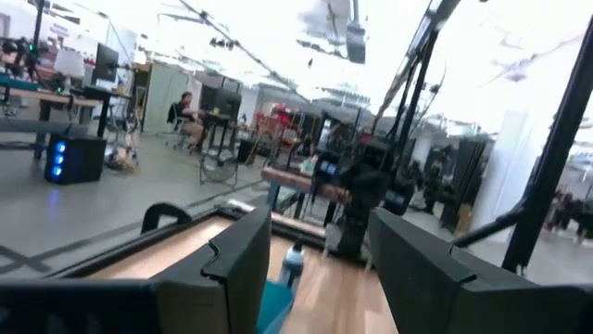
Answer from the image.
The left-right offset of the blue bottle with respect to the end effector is 20 millimetres to the left.
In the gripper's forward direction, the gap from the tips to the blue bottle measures 293 millimetres.
